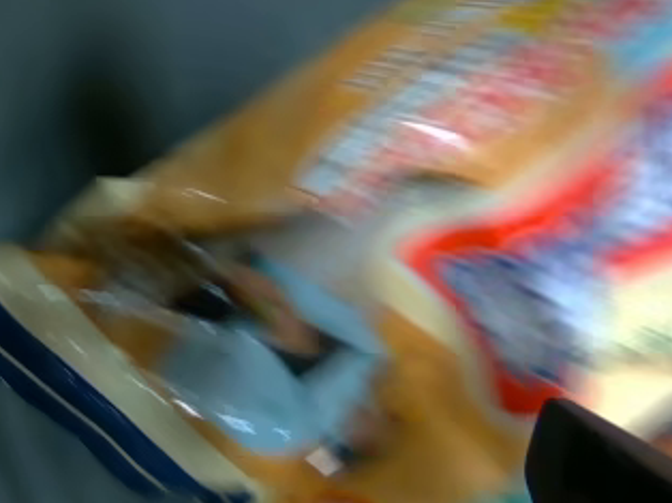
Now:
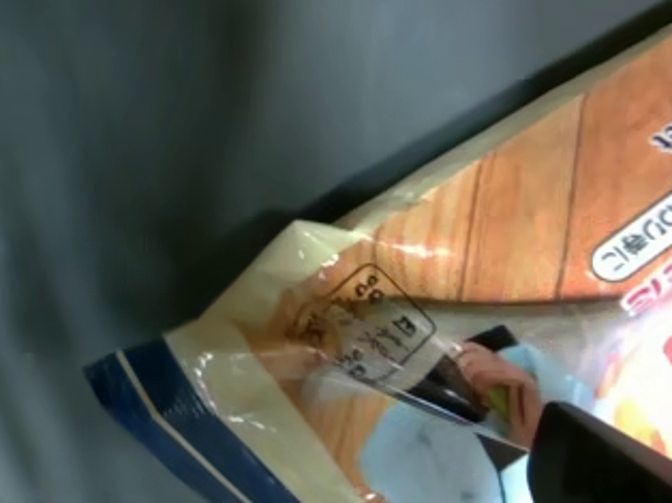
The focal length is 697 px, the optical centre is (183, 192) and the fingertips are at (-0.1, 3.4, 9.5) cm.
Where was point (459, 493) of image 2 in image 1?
[268, 404]
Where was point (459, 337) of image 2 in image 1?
[225, 258]
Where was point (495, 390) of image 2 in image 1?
[267, 307]
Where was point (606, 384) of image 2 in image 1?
[356, 294]
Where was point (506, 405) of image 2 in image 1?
[284, 322]
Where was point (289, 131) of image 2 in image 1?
[113, 118]
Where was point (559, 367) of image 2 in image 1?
[304, 279]
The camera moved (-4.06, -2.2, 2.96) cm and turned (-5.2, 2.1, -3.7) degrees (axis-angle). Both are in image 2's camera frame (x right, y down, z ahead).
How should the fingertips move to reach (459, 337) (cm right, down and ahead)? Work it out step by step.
In image 1: (225, 258)
Lens distortion: small
Corrected for the turn = (225, 258) rotated by (5.2, -2.1, 3.7) degrees = (197, 196)
Parallax in x = 197 − 459 = -262 px
Pixels from centre = 197 − 183 = 14 px
Depth = (focal length × move right − pixels from centre × move ahead) ÷ parallax = (697 × (-4.06) − 14 × 2.96) ÷ (-262) = (-2829.82 − 41.44) ÷ (-262) = -2871.26 ÷ (-262) = 11.0 cm
Right of the camera = (x − centre x) × depth ÷ focal length = (459 − 183) × 11.0 ÷ 697 = 4.4 cm
Down from the camera = (y − centre y) × depth ÷ focal length = (337 − 192) × 11.0 ÷ 697 = 2.3 cm
From the fingertips = (right, down, depth) − fingertips = (4.4, 2.3, 11.0) − (-0.1, 3.4, 9.5) = (4.5, -1.1, 1.5) cm
Would the fingertips close on that exact spot? no
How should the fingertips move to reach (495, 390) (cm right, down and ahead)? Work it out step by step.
In image 1: (267, 307)
Lens distortion: small
Corrected for the turn = (267, 307) rotated by (5.2, -2.1, 3.7) degrees = (235, 247)
Parallax in x = 235 − 495 = -260 px
Pixels from centre = 235 − 183 = 52 px
Depth = (focal length × move right − pixels from centre × move ahead) ÷ parallax = (697 × (-4.06) − 52 × 2.96) ÷ (-260) = (-2829.82 − 153.92) ÷ (-260) = -2983.74 ÷ (-260) = 11.5 cm
Right of the camera = (x − centre x) × depth ÷ focal length = (495 − 183) × 11.5 ÷ 697 = 5.1 cm
Down from the camera = (y − centre y) × depth ÷ focal length = (390 − 192) × 11.5 ÷ 697 = 3.3 cm
From the fingertips = (right, down, depth) − fingertips = (5.1, 3.3, 11.5) − (-0.1, 3.4, 9.5) = (5.2, -0.1, 2.0) cm
Would the fingertips close on that exact spot? no
